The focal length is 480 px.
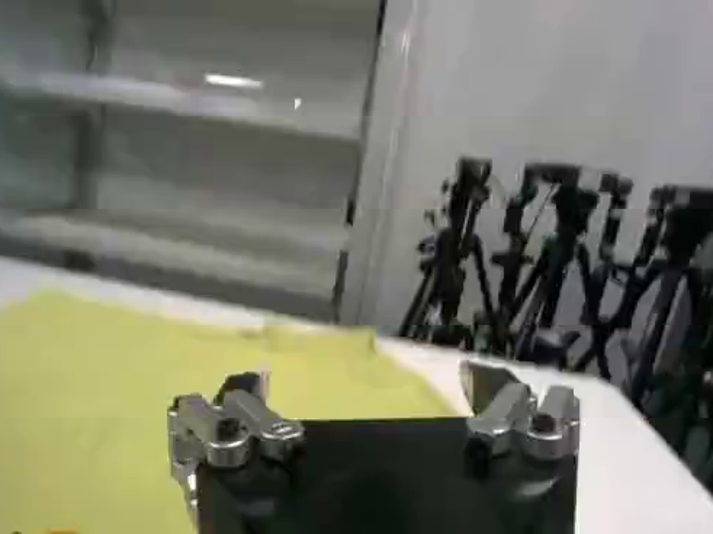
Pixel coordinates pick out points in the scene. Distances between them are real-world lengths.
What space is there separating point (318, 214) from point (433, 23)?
684 mm

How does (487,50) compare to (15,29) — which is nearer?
(15,29)

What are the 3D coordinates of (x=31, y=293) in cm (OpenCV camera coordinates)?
(-33.6, 2.8, 49.4)

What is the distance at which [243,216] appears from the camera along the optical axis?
152.7 cm

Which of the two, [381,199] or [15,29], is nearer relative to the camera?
[15,29]

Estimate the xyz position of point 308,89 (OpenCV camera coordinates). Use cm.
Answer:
(-14.2, -52.5, 143.2)

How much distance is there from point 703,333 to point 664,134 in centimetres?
69.8

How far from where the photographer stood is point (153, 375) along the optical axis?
15.32 inches

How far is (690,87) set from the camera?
1.44 m

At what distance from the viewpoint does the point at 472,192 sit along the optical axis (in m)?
1.05

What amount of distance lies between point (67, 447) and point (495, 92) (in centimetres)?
150.6

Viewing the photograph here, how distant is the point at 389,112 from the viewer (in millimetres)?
1480

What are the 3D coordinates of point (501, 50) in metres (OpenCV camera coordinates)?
(0.445, -0.663, 1.475)

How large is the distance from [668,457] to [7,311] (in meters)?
0.60

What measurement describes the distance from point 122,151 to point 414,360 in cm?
139.9

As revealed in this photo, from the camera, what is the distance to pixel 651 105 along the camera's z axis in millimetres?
1465

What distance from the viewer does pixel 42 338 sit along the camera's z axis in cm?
41.3

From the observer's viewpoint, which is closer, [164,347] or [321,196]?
[164,347]

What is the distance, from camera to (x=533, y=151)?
1.53 metres

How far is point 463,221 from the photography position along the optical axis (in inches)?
42.04

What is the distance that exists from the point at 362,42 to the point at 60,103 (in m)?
0.88

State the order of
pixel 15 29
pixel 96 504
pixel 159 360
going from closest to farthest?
pixel 96 504, pixel 159 360, pixel 15 29

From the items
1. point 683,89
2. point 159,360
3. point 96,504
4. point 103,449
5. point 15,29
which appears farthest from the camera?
point 683,89
